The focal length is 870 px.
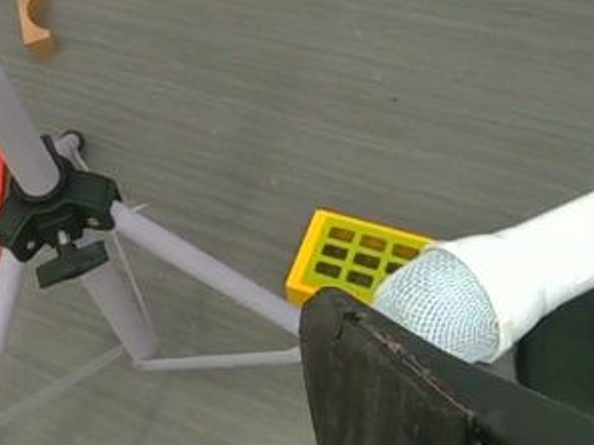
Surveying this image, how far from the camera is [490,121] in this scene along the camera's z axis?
700 millimetres

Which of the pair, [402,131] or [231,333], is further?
[402,131]

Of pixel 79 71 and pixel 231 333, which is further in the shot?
pixel 79 71

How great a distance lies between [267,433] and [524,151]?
282mm

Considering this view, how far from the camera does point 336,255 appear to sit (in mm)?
617

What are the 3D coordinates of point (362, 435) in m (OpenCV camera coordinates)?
(0.008, 0.029, 0.122)

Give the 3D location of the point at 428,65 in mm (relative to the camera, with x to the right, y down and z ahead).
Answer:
(100, -126, 732)

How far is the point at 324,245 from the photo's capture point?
0.621 m

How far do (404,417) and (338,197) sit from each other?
0.571m

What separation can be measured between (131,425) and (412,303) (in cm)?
31.0

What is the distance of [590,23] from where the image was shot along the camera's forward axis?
0.740m

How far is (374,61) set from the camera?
2.421 ft

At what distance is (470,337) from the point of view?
13.73 inches

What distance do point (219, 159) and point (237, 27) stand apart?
13.9 centimetres

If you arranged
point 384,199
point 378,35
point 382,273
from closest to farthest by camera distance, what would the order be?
point 382,273 → point 384,199 → point 378,35

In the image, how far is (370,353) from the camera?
0.389ft

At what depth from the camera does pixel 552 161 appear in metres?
0.679

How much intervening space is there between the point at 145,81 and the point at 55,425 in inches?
12.19

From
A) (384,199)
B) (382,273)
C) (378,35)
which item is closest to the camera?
(382,273)

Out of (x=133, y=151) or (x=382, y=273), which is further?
(x=133, y=151)

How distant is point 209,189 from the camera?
0.689 metres

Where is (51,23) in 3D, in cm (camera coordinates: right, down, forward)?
(-23.1, -19.0, 79.1)

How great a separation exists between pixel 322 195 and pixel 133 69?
21.1cm
